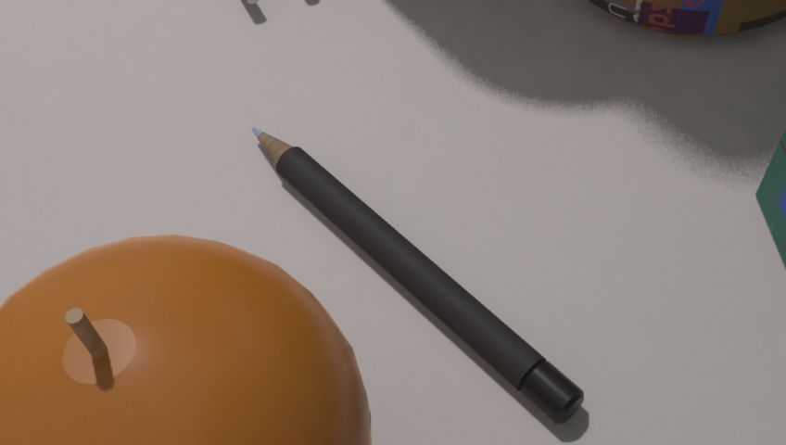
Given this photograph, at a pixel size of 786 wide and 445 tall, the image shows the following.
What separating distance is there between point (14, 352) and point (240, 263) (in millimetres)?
38

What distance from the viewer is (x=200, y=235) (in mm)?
224

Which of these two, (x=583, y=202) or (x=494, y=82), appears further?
(x=494, y=82)

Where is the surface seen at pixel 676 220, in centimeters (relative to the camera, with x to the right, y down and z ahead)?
(7.4, -0.1, 21.8)

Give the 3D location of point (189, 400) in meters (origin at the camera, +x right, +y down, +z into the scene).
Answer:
(-0.030, 0.026, 0.121)

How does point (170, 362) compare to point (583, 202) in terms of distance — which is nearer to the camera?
point (170, 362)

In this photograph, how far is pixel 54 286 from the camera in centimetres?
13.6

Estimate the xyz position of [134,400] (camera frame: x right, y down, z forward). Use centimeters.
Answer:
(-3.7, 2.6, 12.0)

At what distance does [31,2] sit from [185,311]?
0.206 metres

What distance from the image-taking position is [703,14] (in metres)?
0.245

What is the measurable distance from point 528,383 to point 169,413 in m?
0.090

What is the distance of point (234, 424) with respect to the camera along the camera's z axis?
12.2 cm

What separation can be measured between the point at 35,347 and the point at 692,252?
156mm

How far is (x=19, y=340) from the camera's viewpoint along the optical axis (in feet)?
0.422

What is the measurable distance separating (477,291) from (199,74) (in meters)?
0.117

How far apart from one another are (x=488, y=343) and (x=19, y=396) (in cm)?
10.2

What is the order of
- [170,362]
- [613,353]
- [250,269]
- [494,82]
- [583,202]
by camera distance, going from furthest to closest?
[494,82] > [583,202] > [613,353] > [250,269] > [170,362]

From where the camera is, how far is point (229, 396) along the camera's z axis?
12.4cm

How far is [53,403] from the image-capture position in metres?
0.121

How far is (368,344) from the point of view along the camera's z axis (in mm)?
201

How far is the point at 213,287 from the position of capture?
0.443 ft

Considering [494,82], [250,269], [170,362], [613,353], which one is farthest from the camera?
[494,82]
